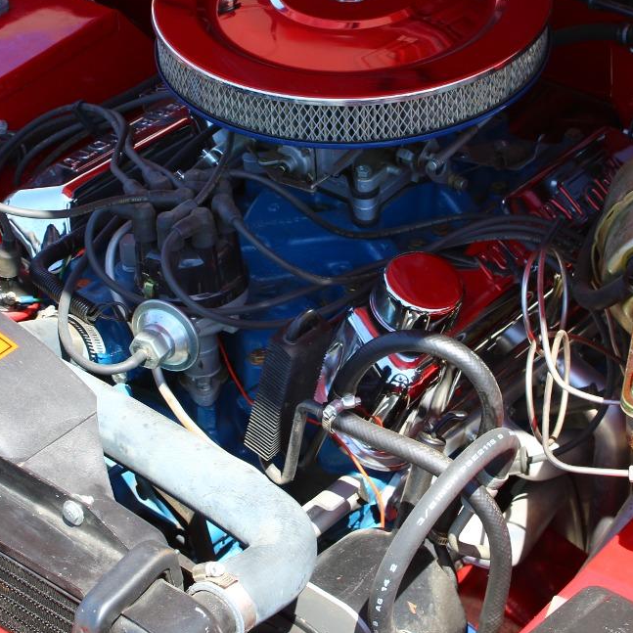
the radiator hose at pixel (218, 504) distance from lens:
1.5 m
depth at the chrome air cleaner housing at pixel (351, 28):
1.6 m
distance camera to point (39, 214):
1.8 m
